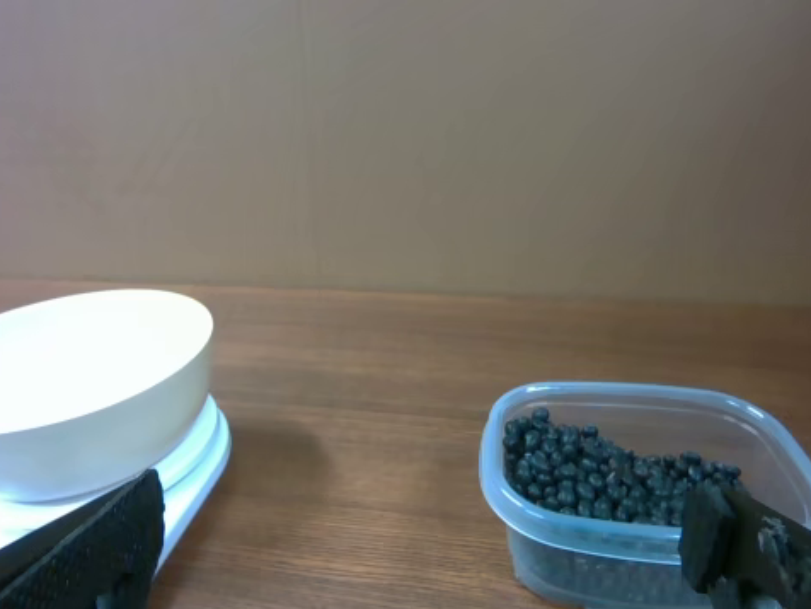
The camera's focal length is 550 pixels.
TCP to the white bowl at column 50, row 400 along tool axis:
236 mm
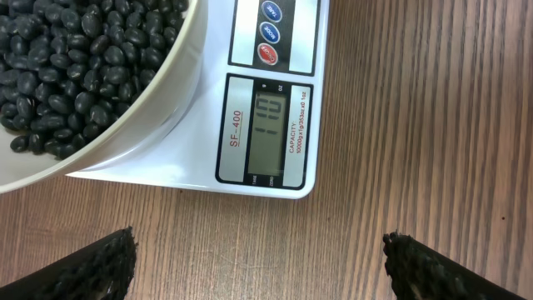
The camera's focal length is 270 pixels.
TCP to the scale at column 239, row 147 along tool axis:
78 mm
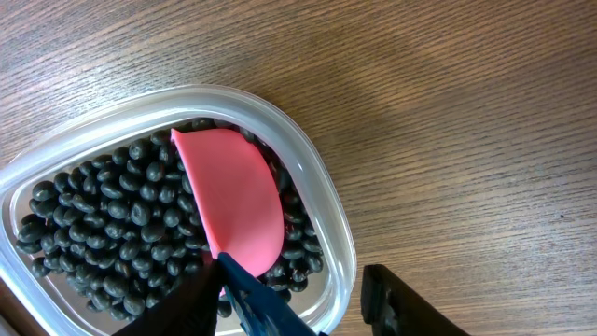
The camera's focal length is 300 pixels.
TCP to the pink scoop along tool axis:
32 mm
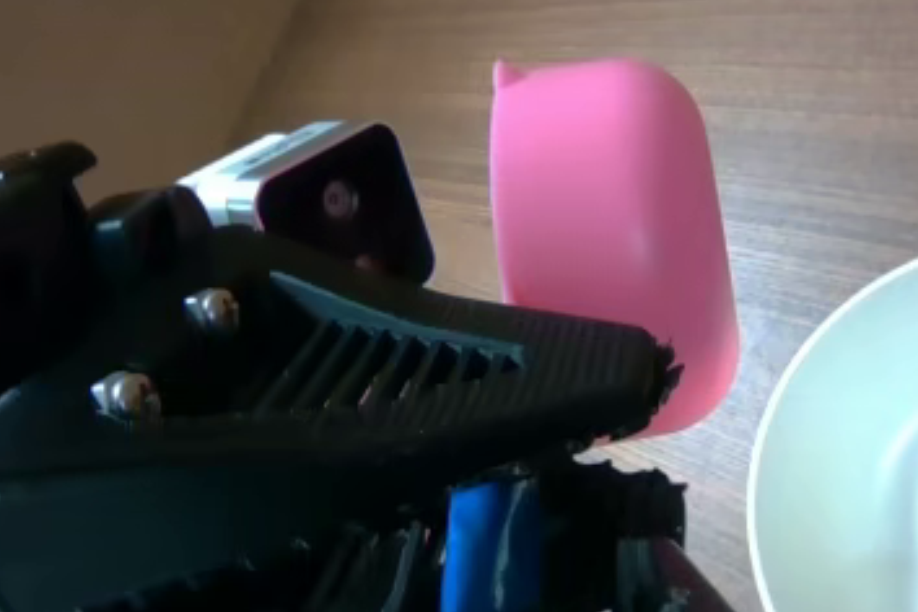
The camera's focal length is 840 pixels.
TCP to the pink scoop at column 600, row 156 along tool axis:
52 mm
